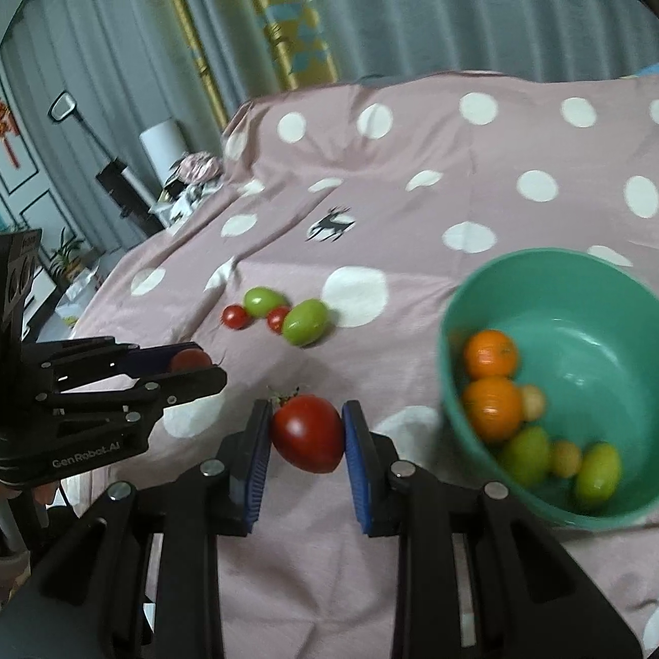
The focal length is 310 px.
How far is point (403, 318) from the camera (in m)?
0.27
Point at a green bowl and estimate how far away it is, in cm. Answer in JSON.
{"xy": [560, 312], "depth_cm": 20.4}
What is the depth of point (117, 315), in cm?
44.2
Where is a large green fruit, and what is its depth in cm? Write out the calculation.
Position in the image: (306, 321)
Opposite edges: (288, 341), (324, 304)
Size in the image = √((324 - 288)² + (341 - 304)²) = 52 px
Physical size ≈ 4.7 cm
Distance from the camera = focal length · physical size / size in the image = 310 · 4.7 / 52 = 28.0 cm
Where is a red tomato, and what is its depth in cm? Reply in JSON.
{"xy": [306, 429], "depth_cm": 10.3}
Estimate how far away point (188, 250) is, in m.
0.52
